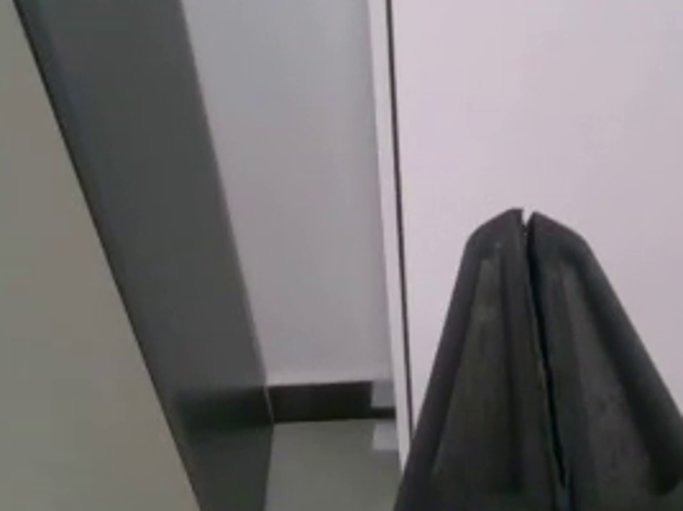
Is the spot at (175, 412) located more distant from the camera compared to the spot at (382, 404)? Answer yes or no.

no

What depth would a depth sensor at the camera report for the spot at (272, 185)? In metres, please.

0.919 meters

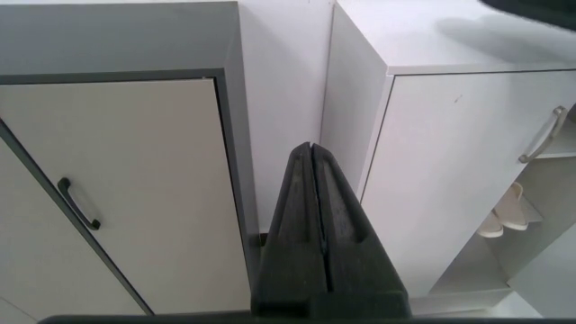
What depth would a depth sensor at the camera report for the spot at (443, 163)? In metres, please.

0.417 meters

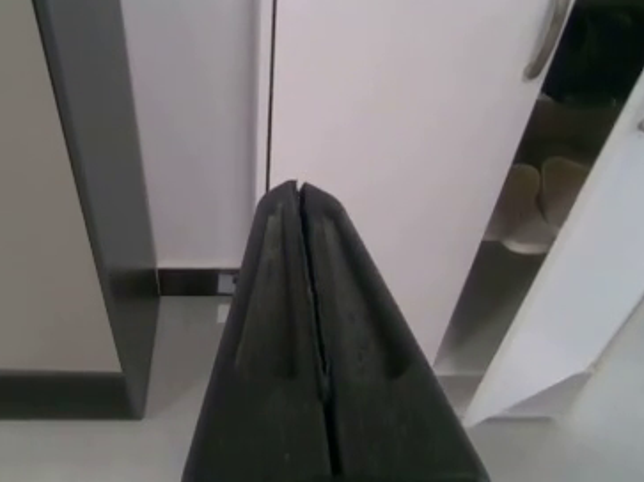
What depth would a depth sensor at the camera report for the spot at (414, 287)? In metres, please.

0.765 meters

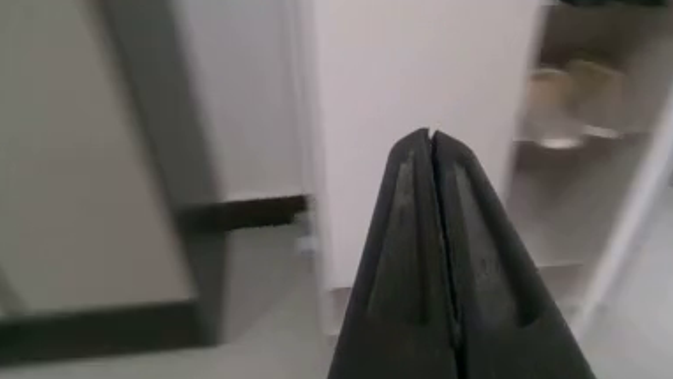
What depth would a depth sensor at the camera report for the spot at (599, 309)? In metres, please.

1.022 meters

